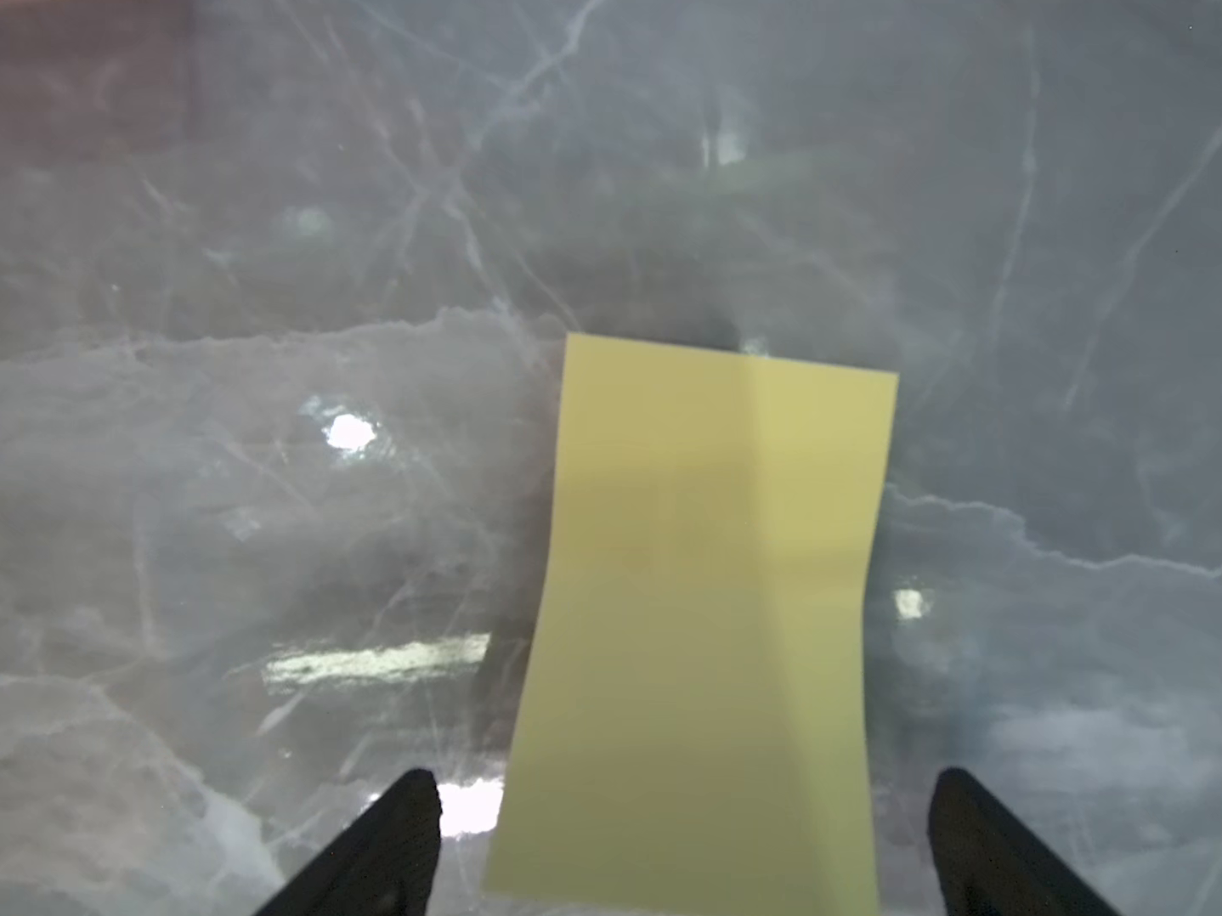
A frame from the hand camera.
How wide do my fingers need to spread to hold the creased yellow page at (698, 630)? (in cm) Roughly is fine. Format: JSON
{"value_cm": 5}
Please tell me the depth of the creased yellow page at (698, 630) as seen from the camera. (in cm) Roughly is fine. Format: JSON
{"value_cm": 9}
